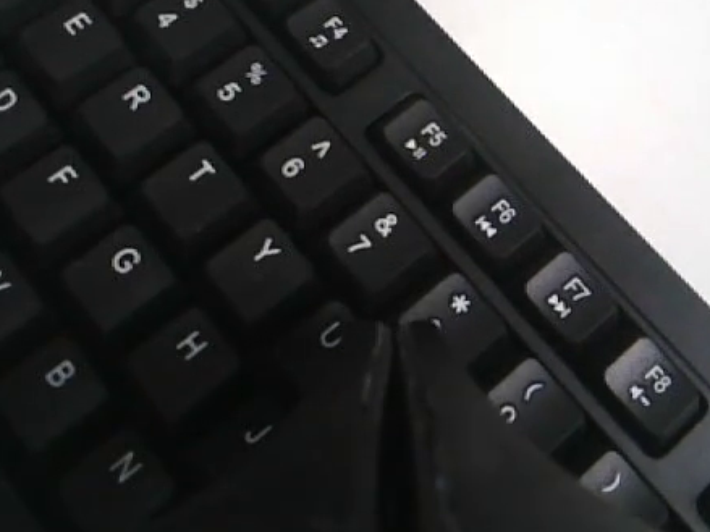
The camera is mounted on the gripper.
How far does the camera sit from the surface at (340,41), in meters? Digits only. 0.149
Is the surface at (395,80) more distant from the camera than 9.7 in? No.
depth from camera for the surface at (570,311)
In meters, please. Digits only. 0.137
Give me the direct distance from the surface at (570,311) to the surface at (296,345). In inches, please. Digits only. 1.9
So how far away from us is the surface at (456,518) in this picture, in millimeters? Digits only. 66
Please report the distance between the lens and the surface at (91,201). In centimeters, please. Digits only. 14.1
